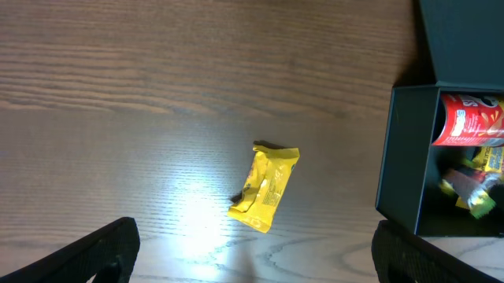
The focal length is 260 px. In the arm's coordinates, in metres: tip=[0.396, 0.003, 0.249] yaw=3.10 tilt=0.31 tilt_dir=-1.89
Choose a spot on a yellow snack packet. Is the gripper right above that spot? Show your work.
Yellow snack packet: pixel (253, 211)
Spot straight below the gripper: (237, 137)
Error right in the image ≈ 0.020 m
Error up in the image ≈ -0.095 m
Image right, in the arm's axes = (cos(yaw), sin(yaw)) = (cos(3.10), sin(3.10)) = (-0.999, 0.042)
Image up, in the arm's axes = (-sin(yaw), cos(yaw)) = (-0.042, -0.999)
Move = error right × image right + error up × image up = 0.020 × (-0.999, 0.042) + (-0.095) × (-0.042, -0.999) = (-0.016, 0.096) m
Goal = tip + move = (0.396, 0.003) + (-0.016, 0.096) = (0.380, 0.099) m
Distance to move = √((-0.016)² + 0.096²) = 0.097 m
Lined up (within 0.02 m)? 0.097 ≥ 0.02, so no
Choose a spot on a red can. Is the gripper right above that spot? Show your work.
Red can: pixel (473, 128)
Spot straight below the gripper: (237, 137)
Error right in the image ≈ 0.274 m
Error up in the image ≈ 0.019 m
Image right, in the arm's axes = (cos(yaw), sin(yaw)) = (cos(3.10), sin(3.10)) = (-0.999, 0.042)
Image up, in the arm's axes = (-sin(yaw), cos(yaw)) = (-0.042, -0.999)
Move = error right × image right + error up × image up = 0.274 × (-0.999, 0.042) + 0.019 × (-0.042, -0.999) = (-0.275, -0.007) m
Goal = tip + move = (0.396, 0.003) + (-0.275, -0.007) = (0.121, -0.004) m
Distance to move = √((-0.275)² + (-0.007)²) = 0.275 m
Lined up (within 0.02 m)? 0.275 ≥ 0.02, so no
